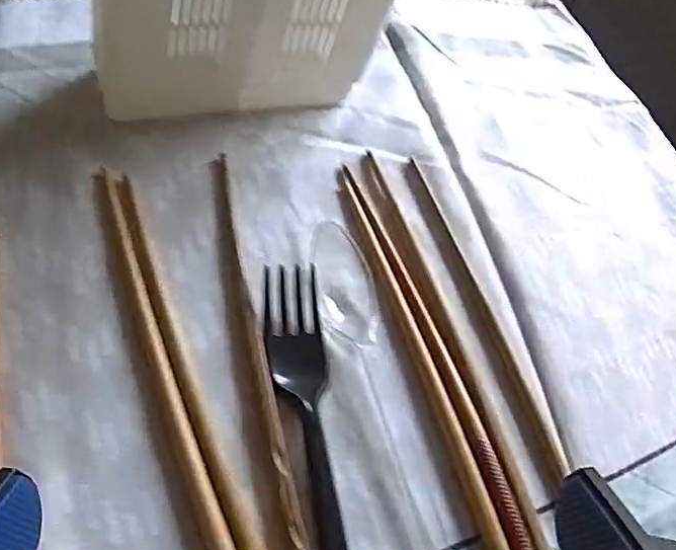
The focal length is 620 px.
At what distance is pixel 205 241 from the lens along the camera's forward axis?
0.261 meters

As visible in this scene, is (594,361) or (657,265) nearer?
(594,361)

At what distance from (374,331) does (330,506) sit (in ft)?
0.255

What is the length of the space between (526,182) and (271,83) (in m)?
0.151

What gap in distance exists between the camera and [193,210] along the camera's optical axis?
0.877 feet

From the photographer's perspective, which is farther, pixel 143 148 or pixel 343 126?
pixel 343 126

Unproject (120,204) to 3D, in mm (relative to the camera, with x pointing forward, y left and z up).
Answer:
(257, 93, 31)

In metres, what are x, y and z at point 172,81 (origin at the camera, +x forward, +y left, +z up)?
(0.271, 0.075, 0.090)

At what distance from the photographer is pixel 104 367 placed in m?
0.220

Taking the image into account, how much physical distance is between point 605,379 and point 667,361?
53 mm

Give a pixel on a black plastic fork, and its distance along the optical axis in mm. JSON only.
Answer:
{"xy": [318, 451], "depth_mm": 224}

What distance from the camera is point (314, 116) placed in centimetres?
31.9

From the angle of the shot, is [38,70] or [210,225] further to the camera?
[38,70]

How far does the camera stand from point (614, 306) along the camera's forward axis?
1.019 ft

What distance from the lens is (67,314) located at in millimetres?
225

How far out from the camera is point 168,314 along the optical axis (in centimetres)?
23.5

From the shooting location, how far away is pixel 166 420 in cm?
21.3

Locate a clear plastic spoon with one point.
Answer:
(353, 299)
